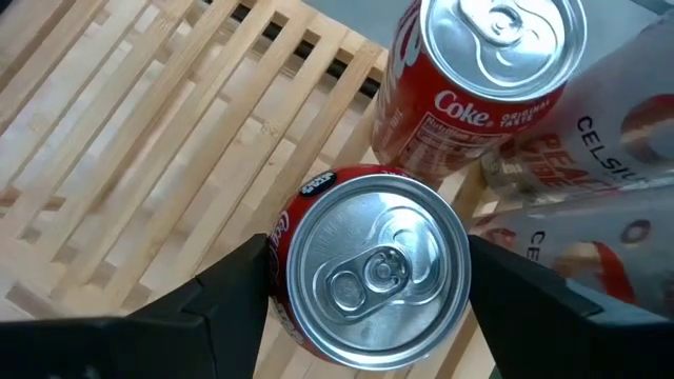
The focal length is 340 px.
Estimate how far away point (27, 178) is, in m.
0.222
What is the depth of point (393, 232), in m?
0.096
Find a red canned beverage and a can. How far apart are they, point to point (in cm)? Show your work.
Red canned beverage: at (597, 151), depth ~ 12.6 cm
Can: at (371, 258), depth ~ 9.4 cm
Gap in the image plane ~ 9.4 cm
Depth gap = 12.6 - 9.4 = 3.2 cm
Total distance = sqrt(gap in the image plane**2 + depth gap**2) = sqrt(9.4**2 + 3.2**2) = 9.9 cm
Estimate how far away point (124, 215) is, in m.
0.219
